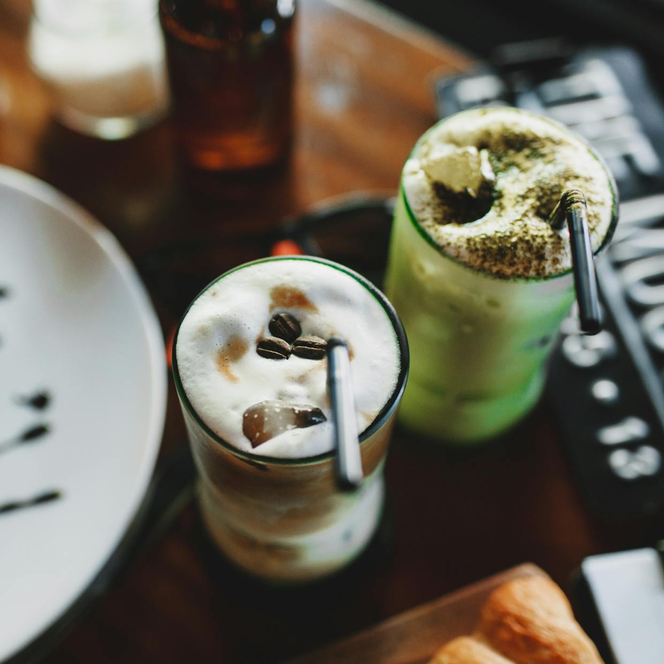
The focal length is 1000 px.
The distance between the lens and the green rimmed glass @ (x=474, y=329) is 35 cm.
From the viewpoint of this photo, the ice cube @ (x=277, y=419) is 30 cm away.
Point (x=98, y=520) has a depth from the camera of 40 cm.
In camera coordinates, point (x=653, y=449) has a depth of 42 cm.
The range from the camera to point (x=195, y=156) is 49 cm.
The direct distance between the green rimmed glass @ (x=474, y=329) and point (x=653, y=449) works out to 12 cm.
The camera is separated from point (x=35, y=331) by 45 cm.
